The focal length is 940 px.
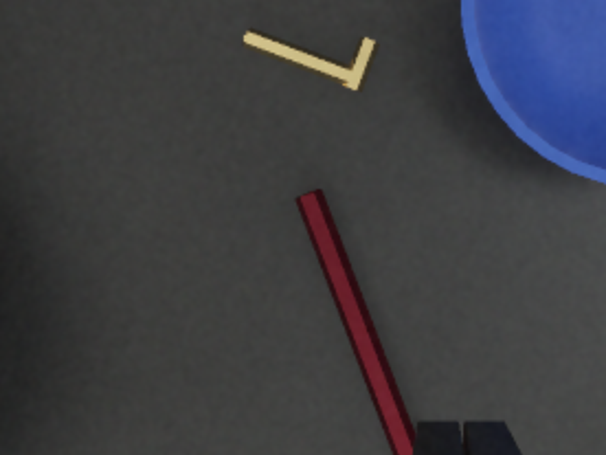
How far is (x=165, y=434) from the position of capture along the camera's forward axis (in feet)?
0.844

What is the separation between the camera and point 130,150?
9.84 inches

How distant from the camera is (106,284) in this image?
0.255 metres

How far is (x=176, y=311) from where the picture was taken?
25.3cm

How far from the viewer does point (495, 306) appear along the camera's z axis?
0.244 metres

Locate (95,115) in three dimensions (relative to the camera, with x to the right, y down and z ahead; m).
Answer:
(-0.054, -0.030, 0.250)

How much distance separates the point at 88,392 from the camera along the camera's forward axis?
258 millimetres

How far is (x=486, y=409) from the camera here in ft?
0.813

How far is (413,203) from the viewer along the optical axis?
244 mm

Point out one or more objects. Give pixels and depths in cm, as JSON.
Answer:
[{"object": "hex key", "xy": [317, 60], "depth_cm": 23.7}]
